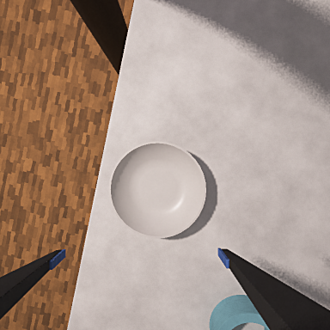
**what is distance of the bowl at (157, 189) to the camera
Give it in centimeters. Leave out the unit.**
40.3

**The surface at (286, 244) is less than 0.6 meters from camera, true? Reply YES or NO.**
YES

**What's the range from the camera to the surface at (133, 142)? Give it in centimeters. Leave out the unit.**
40.5

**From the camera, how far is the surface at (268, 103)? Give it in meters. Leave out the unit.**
0.397

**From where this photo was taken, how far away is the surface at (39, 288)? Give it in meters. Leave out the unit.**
1.091

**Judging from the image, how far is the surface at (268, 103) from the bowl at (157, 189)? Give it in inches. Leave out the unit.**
8.8

